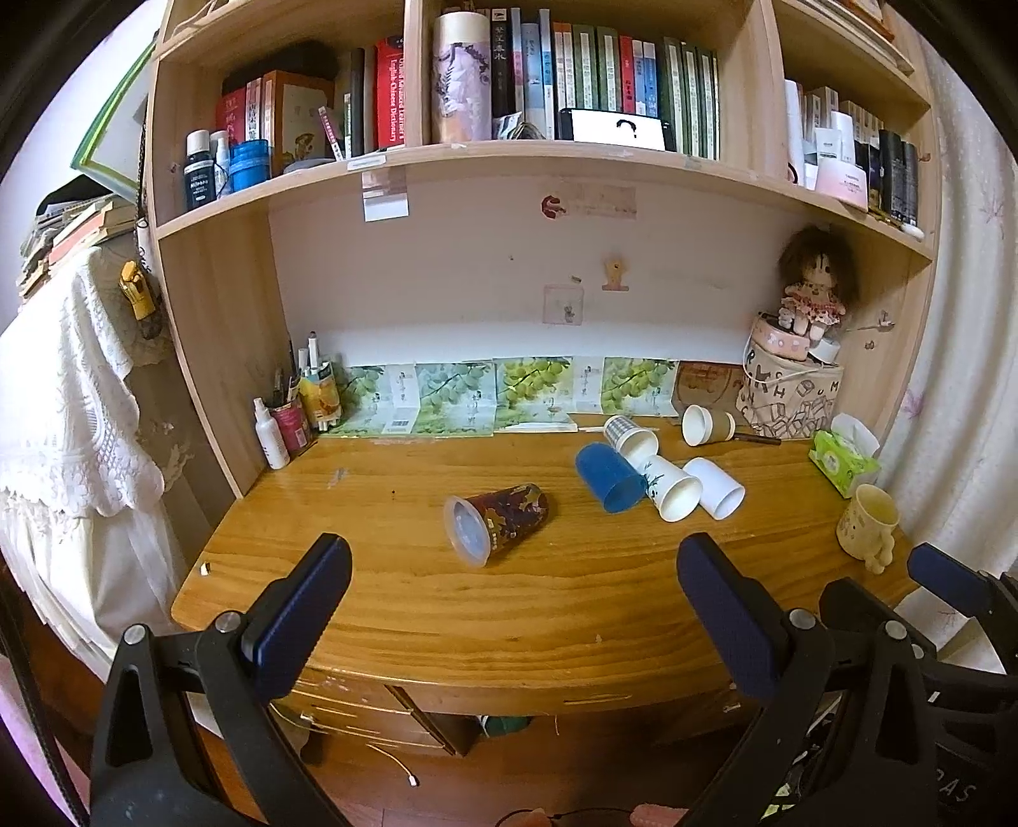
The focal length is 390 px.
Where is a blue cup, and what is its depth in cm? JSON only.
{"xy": [613, 481], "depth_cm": 49.7}
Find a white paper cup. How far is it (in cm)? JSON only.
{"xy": [723, 495], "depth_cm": 46.9}
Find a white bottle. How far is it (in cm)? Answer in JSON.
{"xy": [266, 429], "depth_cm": 57.8}
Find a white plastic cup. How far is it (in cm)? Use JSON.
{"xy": [705, 426], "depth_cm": 61.6}
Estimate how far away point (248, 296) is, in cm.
55.0
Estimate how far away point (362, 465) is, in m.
0.627
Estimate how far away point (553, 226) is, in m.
0.604
